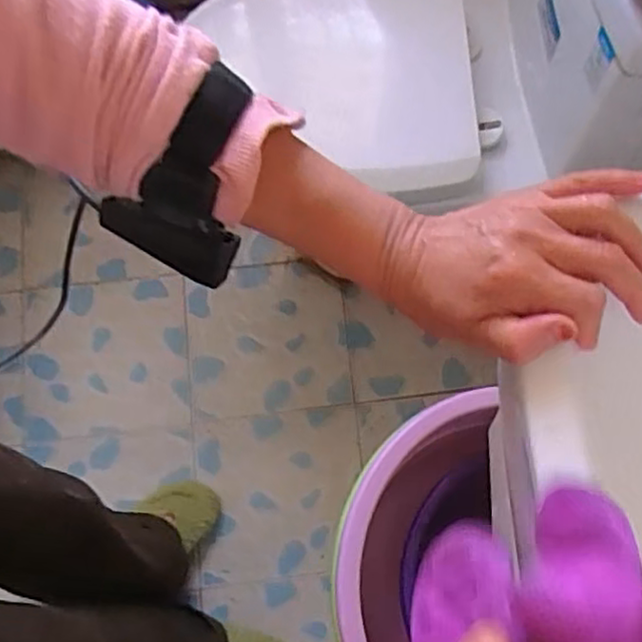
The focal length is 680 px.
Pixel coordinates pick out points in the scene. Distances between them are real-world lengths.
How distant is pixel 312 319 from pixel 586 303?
3.447 ft

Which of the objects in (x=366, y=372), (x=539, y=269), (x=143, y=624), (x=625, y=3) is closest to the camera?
(x=539, y=269)

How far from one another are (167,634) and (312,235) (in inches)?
30.20

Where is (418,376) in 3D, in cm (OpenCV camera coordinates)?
(18.6, 10.7, 126.5)

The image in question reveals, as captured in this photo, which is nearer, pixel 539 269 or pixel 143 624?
pixel 539 269

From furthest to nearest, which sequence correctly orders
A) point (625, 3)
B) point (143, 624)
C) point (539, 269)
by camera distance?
point (143, 624)
point (625, 3)
point (539, 269)

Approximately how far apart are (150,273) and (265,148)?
3.660 feet

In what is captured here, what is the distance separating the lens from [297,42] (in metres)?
1.08

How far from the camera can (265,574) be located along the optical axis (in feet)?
3.83

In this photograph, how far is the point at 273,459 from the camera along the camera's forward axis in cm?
125.7

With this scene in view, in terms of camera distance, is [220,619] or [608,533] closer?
[608,533]

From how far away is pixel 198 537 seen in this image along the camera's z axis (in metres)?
1.17

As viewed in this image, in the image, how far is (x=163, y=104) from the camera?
343 millimetres

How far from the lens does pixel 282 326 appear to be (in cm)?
136.1

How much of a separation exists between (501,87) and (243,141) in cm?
79.7

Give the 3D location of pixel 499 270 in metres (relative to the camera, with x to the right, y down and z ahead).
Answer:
(0.087, -0.024, 0.323)

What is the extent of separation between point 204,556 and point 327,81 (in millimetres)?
818

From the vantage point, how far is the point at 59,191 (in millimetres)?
1466

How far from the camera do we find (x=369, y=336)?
1.33 metres

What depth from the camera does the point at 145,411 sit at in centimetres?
132.8

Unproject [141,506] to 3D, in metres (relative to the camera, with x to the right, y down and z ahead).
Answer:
(-0.302, 0.326, 1.211)
